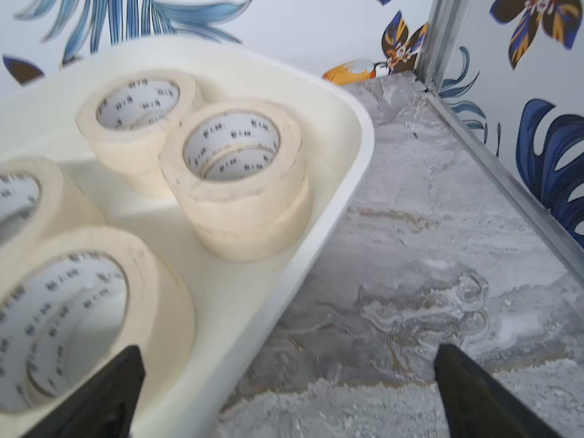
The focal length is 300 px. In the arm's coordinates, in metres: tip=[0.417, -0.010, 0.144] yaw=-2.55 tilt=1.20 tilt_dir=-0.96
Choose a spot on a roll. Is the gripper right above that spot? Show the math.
Roll: at (17, 202)
Going straight down, the gripper lands at: (306, 424)
Error right in the picture ~ -0.219 m
Error up in the picture ~ 0.122 m
Picture right, in the arm's axes = (cos(yaw), sin(yaw)) = (cos(-2.55), sin(-2.55)) = (-0.830, -0.558)
Picture up, in the arm's axes = (-sin(yaw), cos(yaw)) = (0.558, -0.830)
Move = error right * picture right + error up * picture up = -0.219 * (-0.830, -0.558) + 0.122 * (0.558, -0.830) = (0.250, 0.021) m
Target = tip + move = (0.417, -0.010) + (0.250, 0.021) = (0.667, 0.011) m
Distance to move = sqrt(0.250**2 + 0.021**2) = 0.251 m
Lined up (within 0.02 m)? 0.251 >= 0.02, so no
